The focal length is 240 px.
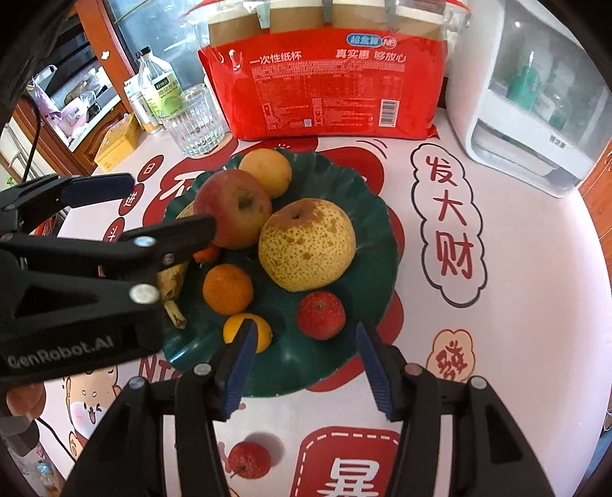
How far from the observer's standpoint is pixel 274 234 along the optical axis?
0.148m

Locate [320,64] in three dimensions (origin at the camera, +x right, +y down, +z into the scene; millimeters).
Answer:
(13, -199, 171)

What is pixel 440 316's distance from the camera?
16.8 cm

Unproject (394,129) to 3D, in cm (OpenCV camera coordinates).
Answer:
(11.0, -16.7, 24.3)

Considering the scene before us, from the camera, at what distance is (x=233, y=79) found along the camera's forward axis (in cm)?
18.7

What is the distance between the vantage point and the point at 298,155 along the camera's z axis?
0.730 ft

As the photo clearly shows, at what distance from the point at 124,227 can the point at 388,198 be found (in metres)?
0.342

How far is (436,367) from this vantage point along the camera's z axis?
0.498ft

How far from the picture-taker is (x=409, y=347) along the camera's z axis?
0.162 metres

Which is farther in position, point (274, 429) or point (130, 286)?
point (274, 429)

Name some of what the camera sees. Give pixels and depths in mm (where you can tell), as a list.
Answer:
- bottle [157, 88]: 256 mm
- small red fruit [249, 459]: 117 mm
- dark green plate [379, 214]: 185 mm
- mandarin [228, 288]: 158 mm
- white appliance [536, 103]
- speckled pear [306, 244]: 141 mm

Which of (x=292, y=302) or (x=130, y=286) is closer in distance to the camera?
(x=130, y=286)

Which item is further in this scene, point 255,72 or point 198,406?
point 255,72

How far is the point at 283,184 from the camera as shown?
205 millimetres

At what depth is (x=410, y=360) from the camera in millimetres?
158

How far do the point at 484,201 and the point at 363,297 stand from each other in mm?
197

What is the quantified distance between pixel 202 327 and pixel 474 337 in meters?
0.231

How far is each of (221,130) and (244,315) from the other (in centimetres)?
28.0
